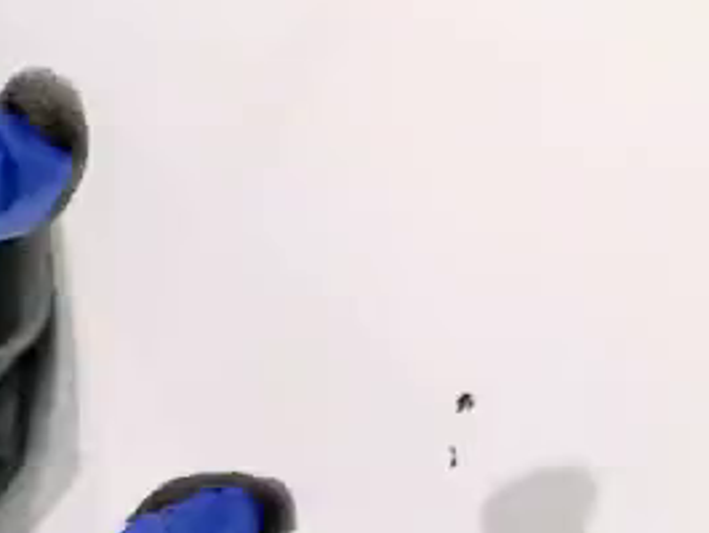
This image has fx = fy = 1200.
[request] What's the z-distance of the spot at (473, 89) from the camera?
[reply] 0.211 meters.
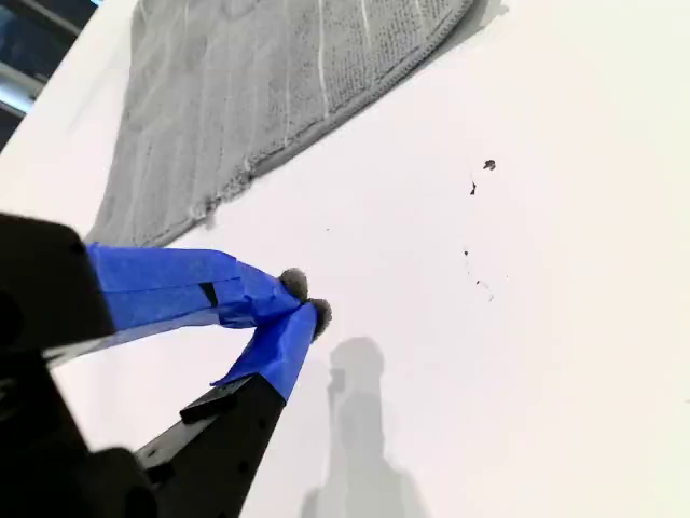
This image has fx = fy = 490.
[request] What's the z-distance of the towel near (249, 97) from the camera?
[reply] 0.237 meters.
